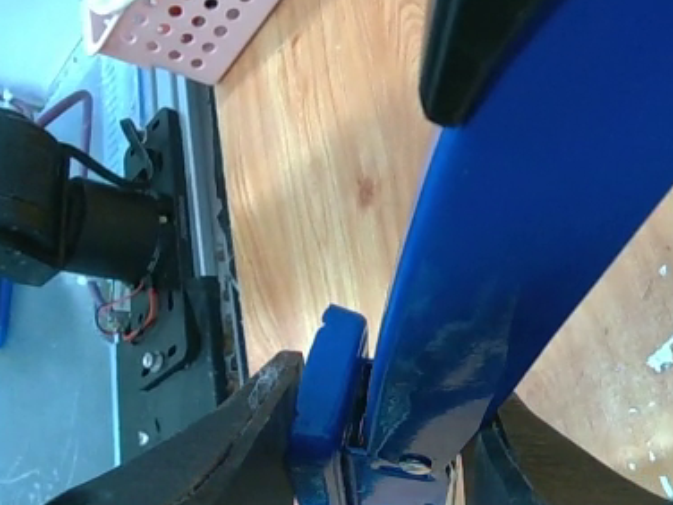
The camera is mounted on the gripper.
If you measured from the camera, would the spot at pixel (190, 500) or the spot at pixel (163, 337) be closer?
The spot at pixel (190, 500).

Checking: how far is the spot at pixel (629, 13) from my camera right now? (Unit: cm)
5.0 cm.

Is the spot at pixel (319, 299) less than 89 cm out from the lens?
Yes.

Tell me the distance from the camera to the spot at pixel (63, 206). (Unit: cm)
44.7 cm.

